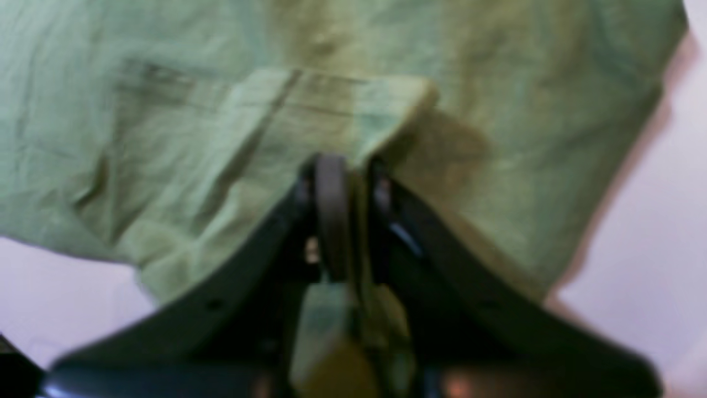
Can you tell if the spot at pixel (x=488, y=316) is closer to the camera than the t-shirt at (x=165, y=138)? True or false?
True.
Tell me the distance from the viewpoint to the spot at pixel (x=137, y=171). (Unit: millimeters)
About 136mm.
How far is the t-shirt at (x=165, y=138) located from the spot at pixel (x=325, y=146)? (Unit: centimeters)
About 7.5cm.
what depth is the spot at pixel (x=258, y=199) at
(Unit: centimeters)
About 12.5cm.
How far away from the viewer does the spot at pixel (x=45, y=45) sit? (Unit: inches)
About 6.5in.
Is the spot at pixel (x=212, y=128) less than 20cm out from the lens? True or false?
True.
